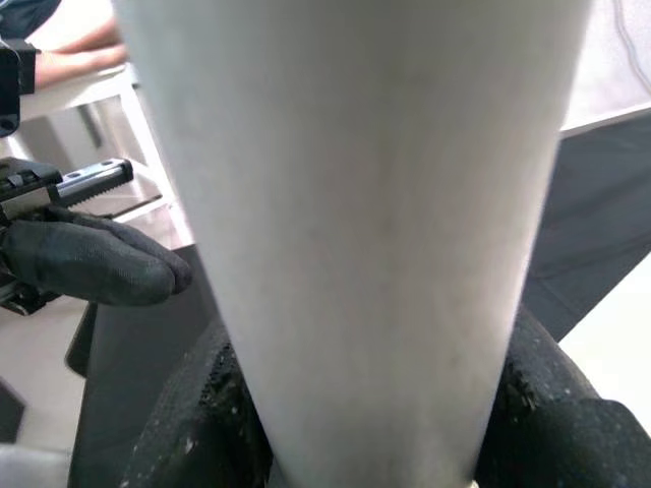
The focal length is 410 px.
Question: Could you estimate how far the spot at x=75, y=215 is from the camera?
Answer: around 0.177 metres

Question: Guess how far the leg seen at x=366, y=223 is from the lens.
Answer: around 0.045 metres

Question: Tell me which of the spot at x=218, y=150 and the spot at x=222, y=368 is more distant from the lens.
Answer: the spot at x=222, y=368

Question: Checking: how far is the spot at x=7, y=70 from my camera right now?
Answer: around 0.175 metres

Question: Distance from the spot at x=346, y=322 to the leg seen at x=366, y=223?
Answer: around 0.014 metres

